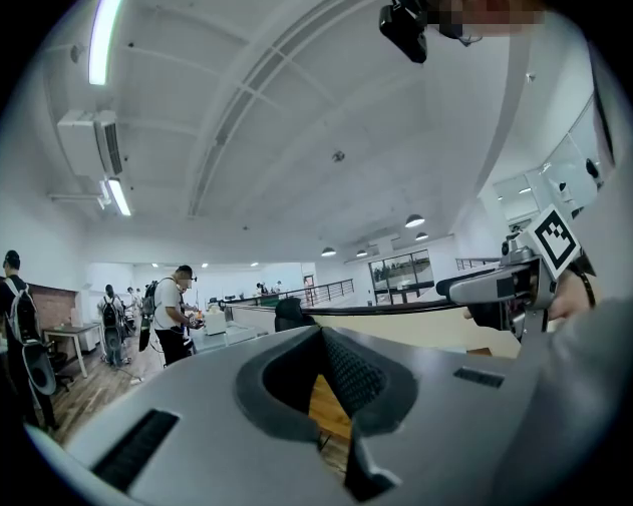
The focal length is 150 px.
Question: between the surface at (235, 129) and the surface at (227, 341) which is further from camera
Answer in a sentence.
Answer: The surface at (235, 129) is deeper.

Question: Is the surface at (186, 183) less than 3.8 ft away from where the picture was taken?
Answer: no

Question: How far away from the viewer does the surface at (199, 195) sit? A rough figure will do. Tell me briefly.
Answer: About 9 ft.

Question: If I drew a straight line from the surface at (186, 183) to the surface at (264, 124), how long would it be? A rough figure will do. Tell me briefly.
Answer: Roughly 6 ft.

